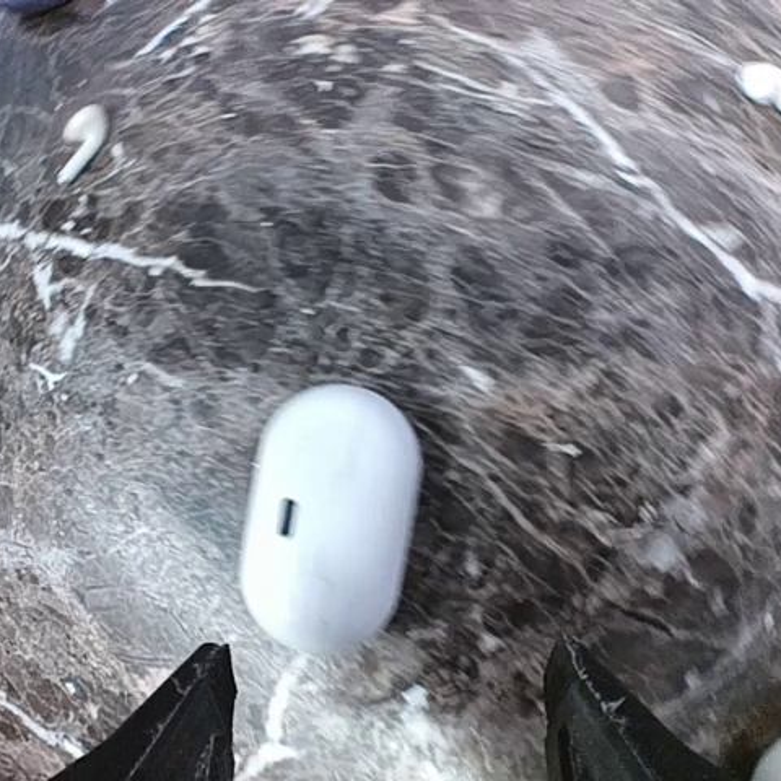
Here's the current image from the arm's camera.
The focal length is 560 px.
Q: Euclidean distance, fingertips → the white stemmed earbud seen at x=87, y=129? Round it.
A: ~21 cm
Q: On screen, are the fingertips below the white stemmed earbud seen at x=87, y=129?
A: yes
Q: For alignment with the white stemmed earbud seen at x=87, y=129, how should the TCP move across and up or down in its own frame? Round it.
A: 11 cm left, then 10 cm up
